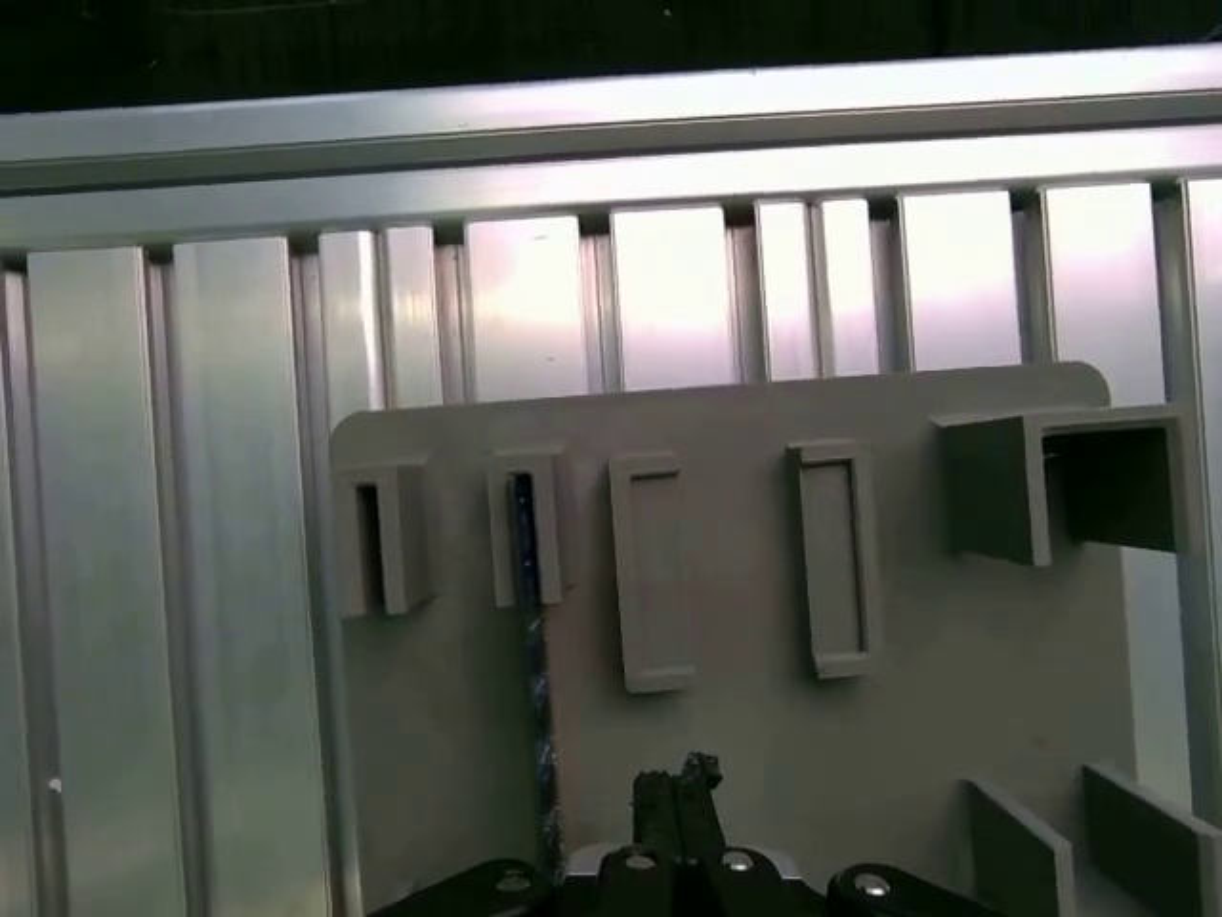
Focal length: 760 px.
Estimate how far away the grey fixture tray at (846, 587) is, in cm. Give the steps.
Actual span ≈ 20.8 cm
Edge pixels: (347, 674), (1126, 639)
Apparent span = √((1126 - 347)² + (674 - 639)²) = 780 px
Distance from the camera = focal length × actual span / apparent span = 760 × 20.8 / 780 = 20.3 cm
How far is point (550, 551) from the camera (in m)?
0.174
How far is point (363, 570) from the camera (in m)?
0.175
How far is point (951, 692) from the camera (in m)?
0.199
